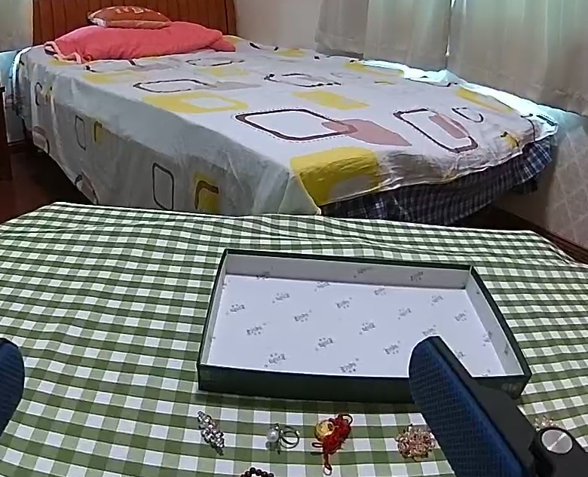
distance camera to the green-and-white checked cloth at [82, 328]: 46 cm.
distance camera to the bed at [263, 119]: 103 cm.
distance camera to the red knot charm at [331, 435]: 37 cm.
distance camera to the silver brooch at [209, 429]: 37 cm.
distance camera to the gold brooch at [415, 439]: 38 cm.
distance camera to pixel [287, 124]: 100 cm.
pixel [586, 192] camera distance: 166 cm.
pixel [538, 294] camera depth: 61 cm.
